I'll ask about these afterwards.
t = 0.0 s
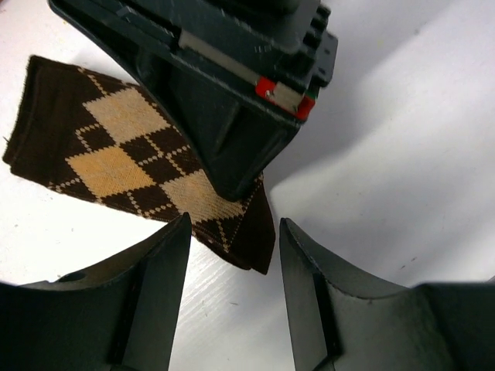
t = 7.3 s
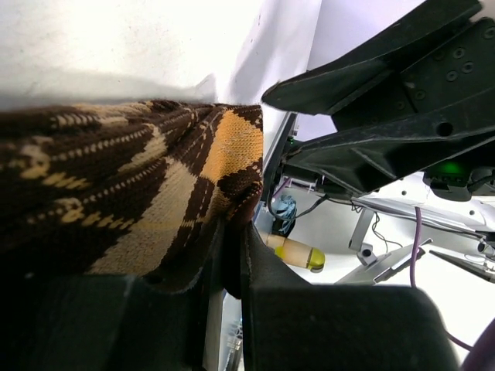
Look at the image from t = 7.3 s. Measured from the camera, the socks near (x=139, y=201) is 78 millimetres away.
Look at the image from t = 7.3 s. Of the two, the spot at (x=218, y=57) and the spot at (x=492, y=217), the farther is the spot at (x=492, y=217).
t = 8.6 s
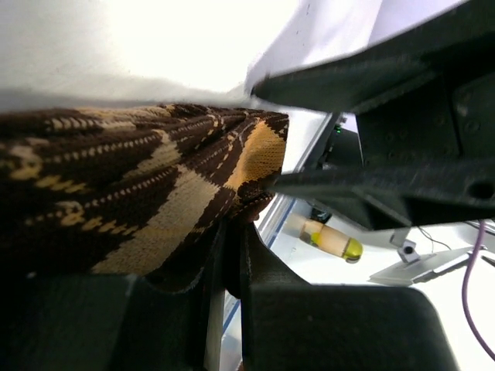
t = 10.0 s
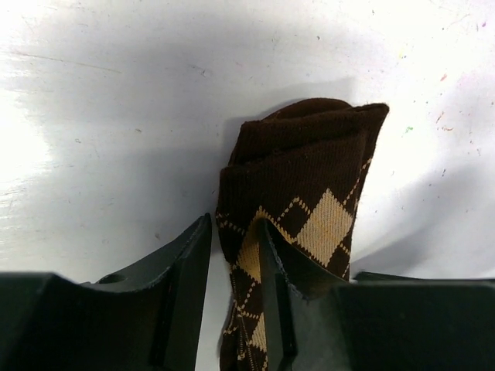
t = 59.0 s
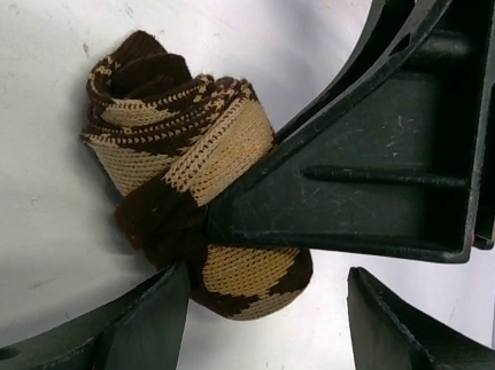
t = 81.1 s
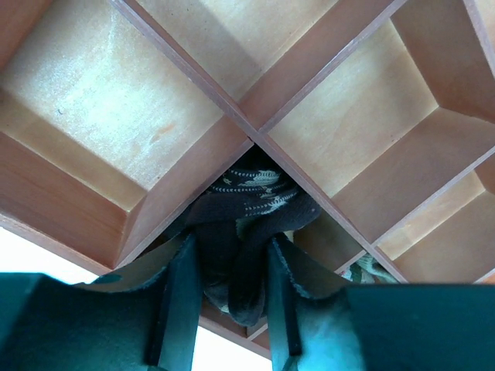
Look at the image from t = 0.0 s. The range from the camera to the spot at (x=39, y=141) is 185 millimetres.
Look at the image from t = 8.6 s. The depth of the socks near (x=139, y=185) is 65 millimetres.
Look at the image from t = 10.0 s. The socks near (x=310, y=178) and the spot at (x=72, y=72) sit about 109 millimetres from each other.
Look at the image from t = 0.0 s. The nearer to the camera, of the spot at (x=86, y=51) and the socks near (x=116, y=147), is the socks near (x=116, y=147).
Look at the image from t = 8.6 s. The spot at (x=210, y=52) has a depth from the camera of 97 millimetres.
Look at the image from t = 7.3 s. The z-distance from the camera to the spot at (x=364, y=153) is 175 millimetres.
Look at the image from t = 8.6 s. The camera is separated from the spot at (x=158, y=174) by 70 millimetres.
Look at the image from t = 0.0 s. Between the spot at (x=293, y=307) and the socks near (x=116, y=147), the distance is 143 millimetres.
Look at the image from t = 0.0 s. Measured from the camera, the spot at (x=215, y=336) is 193 millimetres away.
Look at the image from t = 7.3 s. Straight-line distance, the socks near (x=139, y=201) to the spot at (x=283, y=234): 941 millimetres.
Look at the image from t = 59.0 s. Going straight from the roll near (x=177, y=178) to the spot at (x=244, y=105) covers 29 millimetres.
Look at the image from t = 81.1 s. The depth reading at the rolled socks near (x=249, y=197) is 127 millimetres.
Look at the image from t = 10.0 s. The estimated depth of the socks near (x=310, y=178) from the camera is 150 millimetres.
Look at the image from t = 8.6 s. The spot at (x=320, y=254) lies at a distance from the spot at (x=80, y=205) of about 932 millimetres.
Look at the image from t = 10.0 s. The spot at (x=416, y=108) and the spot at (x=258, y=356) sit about 188 millimetres from each other.
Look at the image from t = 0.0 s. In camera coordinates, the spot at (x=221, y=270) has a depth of 195 millimetres.
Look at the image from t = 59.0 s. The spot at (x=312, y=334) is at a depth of 257 millimetres.
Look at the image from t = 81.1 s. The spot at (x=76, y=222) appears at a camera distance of 133 millimetres.
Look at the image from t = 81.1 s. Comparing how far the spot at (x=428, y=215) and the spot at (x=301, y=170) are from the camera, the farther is the spot at (x=428, y=215).
